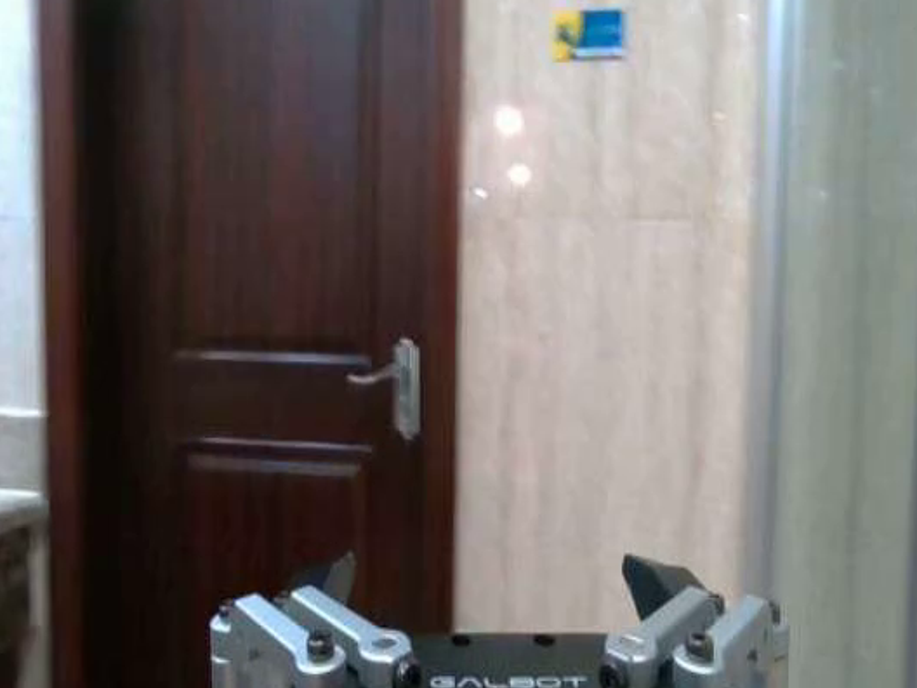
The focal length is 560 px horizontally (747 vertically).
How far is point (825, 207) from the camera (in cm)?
81.7
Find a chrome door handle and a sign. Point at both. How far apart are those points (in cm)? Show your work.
Chrome door handle: at (403, 370), depth: about 112.4 cm
Sign: at (587, 35), depth: about 99.1 cm
Difference in the image plane: about 55.5 cm
Depth difference = 112.4 - 99.1 = 13.3 cm
Distance = sqrt(difference in the image plane^2 + depth difference^2) = sqrt(55.5^2 + 13.3^2) = 57.1 cm
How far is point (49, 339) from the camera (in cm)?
108.8
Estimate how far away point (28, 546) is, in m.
1.096
